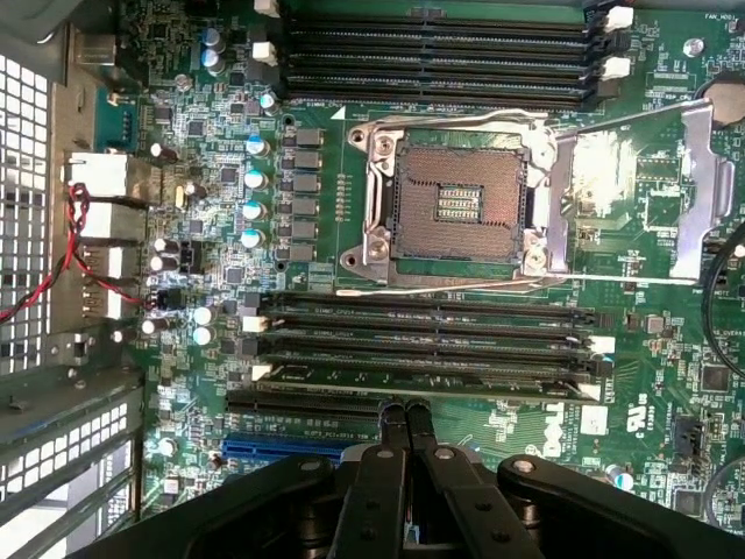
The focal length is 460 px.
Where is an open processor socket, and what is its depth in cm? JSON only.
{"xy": [460, 203], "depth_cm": 20.6}
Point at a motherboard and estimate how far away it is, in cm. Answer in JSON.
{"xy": [652, 397], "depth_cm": 20.7}
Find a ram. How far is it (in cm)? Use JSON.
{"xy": [466, 375], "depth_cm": 20.9}
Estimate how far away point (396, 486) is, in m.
0.092
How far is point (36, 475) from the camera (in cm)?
15.2
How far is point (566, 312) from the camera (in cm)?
20.3
